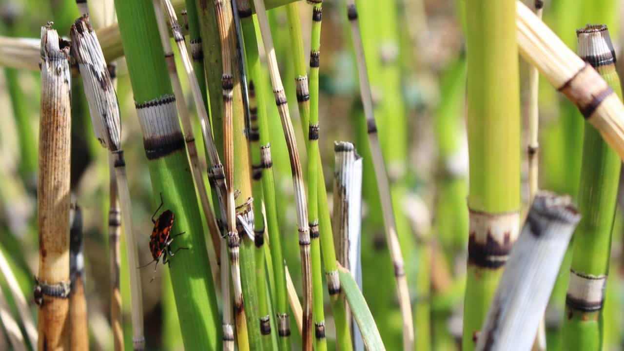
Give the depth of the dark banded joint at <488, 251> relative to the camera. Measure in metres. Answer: ~0.151 metres
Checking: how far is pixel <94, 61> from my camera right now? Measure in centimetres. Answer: ~16.7 centimetres
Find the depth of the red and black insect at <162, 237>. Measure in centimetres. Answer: ~16.8 centimetres
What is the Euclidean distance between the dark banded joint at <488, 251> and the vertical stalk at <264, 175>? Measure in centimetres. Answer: ~4.7 centimetres
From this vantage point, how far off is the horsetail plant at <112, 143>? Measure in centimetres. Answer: ~17.3 centimetres
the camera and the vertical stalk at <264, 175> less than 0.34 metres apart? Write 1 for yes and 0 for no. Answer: 1
